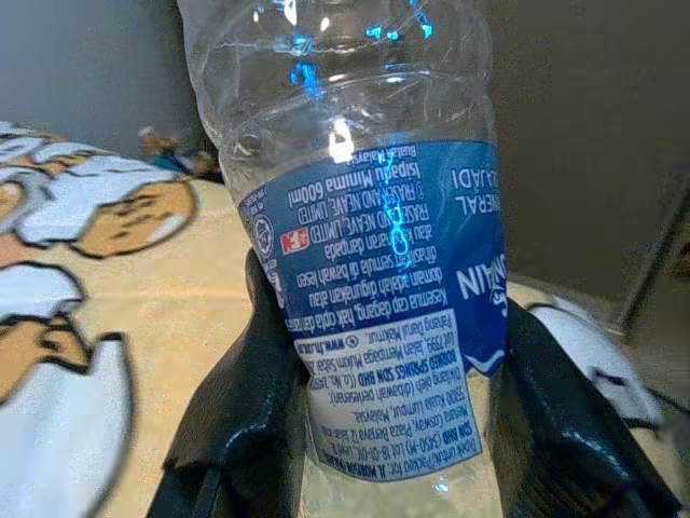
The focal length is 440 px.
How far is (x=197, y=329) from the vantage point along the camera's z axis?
28.6cm

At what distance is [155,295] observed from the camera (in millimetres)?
314

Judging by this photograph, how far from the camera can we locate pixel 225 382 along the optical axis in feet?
0.208

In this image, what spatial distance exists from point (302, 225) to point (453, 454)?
0.043 meters

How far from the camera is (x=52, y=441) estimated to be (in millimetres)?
229

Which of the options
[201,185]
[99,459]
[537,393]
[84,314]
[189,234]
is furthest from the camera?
[201,185]

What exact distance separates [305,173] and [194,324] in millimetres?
250

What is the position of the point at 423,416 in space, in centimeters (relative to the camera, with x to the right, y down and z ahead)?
(1.1, 2.4, 6.7)

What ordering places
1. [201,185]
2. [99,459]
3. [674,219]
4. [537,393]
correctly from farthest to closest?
[674,219] > [201,185] > [99,459] > [537,393]

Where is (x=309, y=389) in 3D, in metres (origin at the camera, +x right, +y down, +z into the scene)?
(-0.007, 0.021, 0.072)

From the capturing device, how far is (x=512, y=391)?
66 millimetres

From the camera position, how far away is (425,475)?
0.068 meters

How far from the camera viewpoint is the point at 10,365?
0.269 metres

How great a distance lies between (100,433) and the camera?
231mm

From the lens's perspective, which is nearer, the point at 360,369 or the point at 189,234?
the point at 360,369

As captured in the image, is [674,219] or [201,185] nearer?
[201,185]

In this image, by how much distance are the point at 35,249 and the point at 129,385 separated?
20.0cm

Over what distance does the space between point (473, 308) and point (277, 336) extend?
0.102 ft

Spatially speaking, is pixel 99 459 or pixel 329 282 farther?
pixel 99 459

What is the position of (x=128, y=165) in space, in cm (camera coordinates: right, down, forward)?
(-26.3, -10.9, 51.3)

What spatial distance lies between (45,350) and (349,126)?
29.6 centimetres

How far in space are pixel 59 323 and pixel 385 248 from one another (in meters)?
0.313

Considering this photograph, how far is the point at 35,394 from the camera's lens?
252mm
